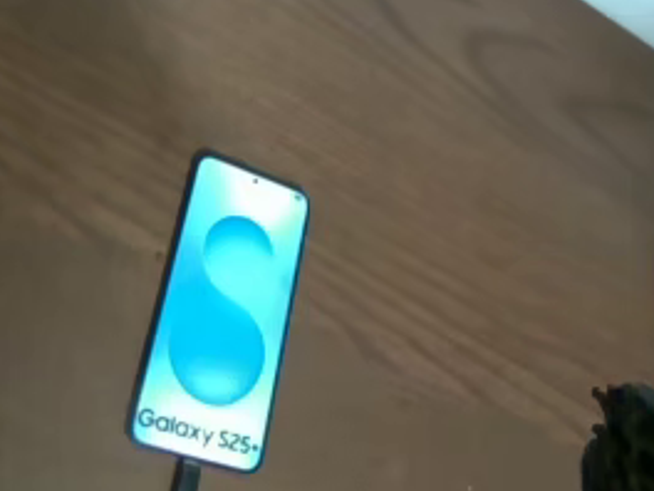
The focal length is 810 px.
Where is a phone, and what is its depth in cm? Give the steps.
Position in the image: (229, 281)
Edge pixels: (191, 458), (253, 169)
Apparent size = √((253 − 191)² + (458 − 169)²) = 296 px
Physical size ≈ 15.5 cm
Depth = focal length × physical size ÷ apparent size = 810 × 15.5 ÷ 296 = 42.4 cm
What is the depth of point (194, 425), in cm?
40.0
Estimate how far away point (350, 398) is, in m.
0.456
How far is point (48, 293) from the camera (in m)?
0.395
